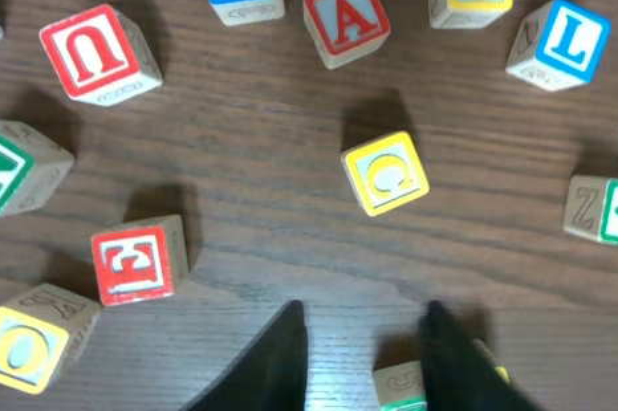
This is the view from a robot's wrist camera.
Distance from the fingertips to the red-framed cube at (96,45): 15.4 centimeters.
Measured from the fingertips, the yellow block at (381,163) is 9.9 centimeters away.
